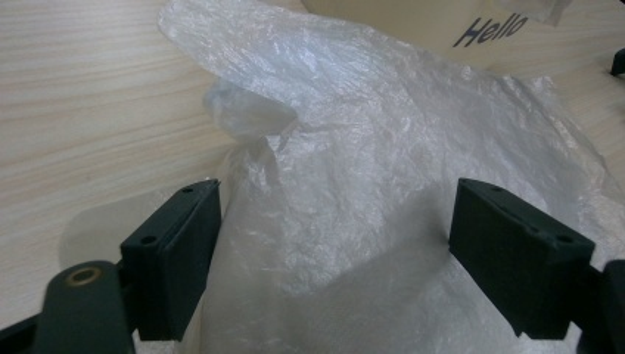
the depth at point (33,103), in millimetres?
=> 153 mm
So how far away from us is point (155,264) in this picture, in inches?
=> 2.5 in
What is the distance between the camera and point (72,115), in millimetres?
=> 156 mm
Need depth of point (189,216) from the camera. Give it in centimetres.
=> 7.8 cm
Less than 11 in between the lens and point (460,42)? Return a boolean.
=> true
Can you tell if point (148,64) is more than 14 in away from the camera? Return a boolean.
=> false
